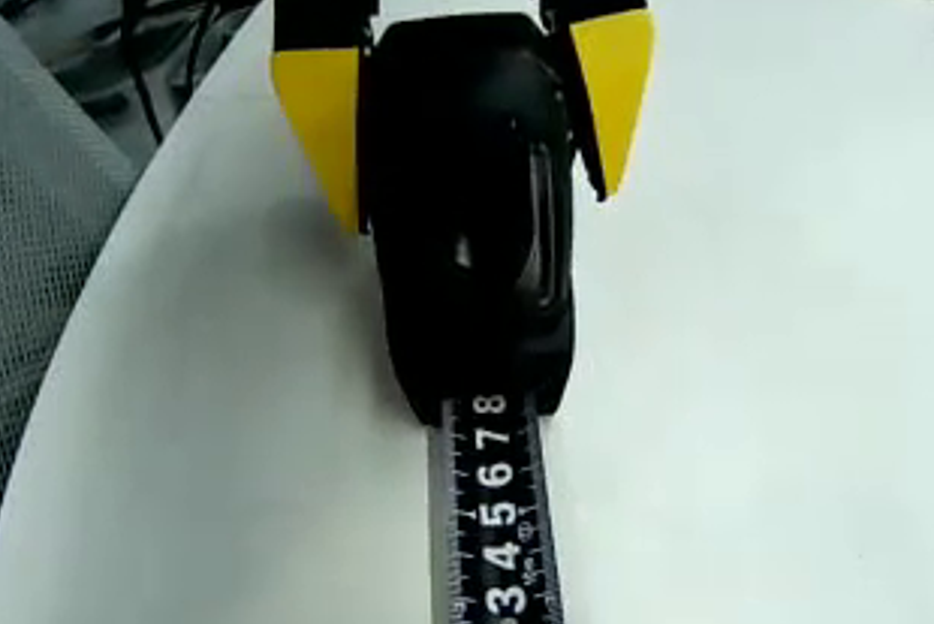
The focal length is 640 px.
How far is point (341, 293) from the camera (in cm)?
19.7
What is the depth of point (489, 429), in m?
0.15
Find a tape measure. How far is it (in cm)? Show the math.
Pixel: (504, 577)
Opposite edges: (447, 581), (555, 569)
Size in the image = sqrt((555 - 447)^2 + (581 - 569)^2) = 109 px
Real size ≈ 2.3 cm
Distance = focal length * real size / size in the image = 640 * 2.3 / 109 = 13.5 cm
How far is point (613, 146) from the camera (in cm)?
14.6
